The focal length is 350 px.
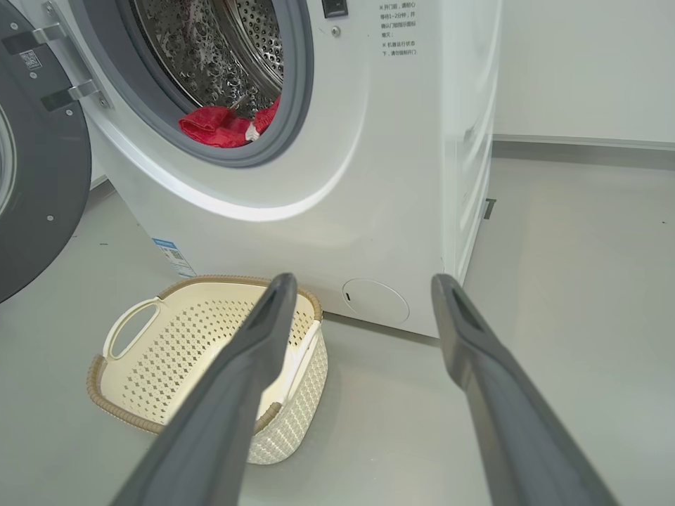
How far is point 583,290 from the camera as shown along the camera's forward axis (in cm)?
55.2

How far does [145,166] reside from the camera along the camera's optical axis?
55.7 cm

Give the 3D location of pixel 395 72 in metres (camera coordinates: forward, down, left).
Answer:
(0.309, -0.156, -0.050)

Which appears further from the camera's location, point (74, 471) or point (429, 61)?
point (74, 471)

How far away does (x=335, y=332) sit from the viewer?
59.6 cm

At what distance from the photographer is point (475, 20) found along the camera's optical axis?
0.364m

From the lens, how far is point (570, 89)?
2.360 ft

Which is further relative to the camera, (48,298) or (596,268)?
(48,298)

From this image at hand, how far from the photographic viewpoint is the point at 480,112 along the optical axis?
498mm

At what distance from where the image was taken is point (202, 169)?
0.523 m

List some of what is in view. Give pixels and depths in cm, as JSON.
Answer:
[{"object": "white washing machine", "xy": [392, 176], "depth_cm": 37.1}, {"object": "red clothes", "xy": [220, 126], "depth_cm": 51.4}, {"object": "white wall", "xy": [638, 70], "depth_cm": 64.8}]

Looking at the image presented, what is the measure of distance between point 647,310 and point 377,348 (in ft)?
1.383

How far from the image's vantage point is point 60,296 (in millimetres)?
850

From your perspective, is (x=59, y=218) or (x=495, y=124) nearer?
(x=59, y=218)

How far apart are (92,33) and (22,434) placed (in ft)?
2.036

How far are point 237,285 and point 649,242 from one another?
737 mm

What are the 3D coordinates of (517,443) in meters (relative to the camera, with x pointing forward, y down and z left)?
(0.057, 0.034, -0.032)

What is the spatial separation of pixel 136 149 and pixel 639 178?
101.6cm
